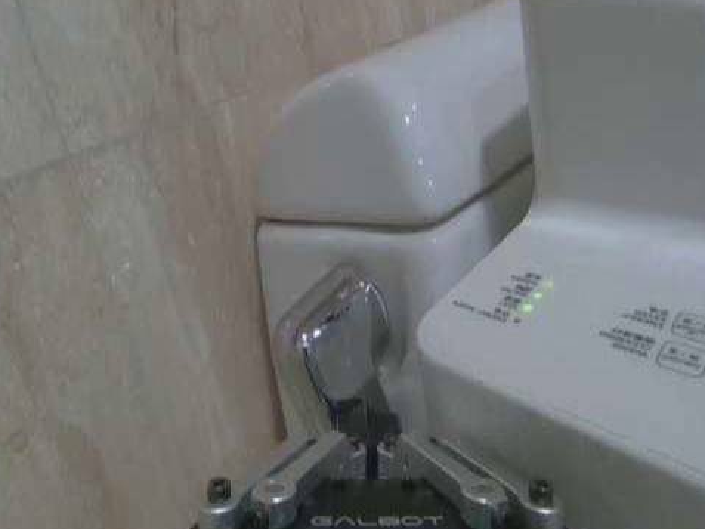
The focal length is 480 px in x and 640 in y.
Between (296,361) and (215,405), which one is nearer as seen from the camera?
(296,361)

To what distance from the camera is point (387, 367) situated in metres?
0.32

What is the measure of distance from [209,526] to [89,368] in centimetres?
26.9

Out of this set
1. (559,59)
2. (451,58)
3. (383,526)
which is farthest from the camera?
(451,58)

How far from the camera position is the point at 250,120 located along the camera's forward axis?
439mm

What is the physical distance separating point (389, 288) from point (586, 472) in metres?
0.17

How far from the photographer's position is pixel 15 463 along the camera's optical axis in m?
0.30

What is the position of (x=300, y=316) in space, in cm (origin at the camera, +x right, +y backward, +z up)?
(-3.2, -29.2, -2.4)

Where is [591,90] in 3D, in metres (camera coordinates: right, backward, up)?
(0.111, -0.227, 0.061)

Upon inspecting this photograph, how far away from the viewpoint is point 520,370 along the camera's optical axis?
17.4 cm

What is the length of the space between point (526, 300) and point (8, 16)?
0.35 meters

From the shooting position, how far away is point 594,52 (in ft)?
0.73

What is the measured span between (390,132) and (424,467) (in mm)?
178

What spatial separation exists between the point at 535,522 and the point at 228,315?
33.2 centimetres

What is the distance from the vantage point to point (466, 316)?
20.3cm

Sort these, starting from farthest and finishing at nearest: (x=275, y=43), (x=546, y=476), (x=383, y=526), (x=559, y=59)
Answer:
(x=275, y=43), (x=559, y=59), (x=546, y=476), (x=383, y=526)

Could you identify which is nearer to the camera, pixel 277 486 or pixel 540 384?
pixel 277 486

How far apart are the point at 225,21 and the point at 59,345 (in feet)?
0.80

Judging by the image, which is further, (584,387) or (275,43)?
(275,43)

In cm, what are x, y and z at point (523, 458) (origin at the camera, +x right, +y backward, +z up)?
(6.0, -16.8, -5.1)

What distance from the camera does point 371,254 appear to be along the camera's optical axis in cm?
31.1

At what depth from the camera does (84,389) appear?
334 mm

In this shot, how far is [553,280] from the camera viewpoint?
0.22 meters
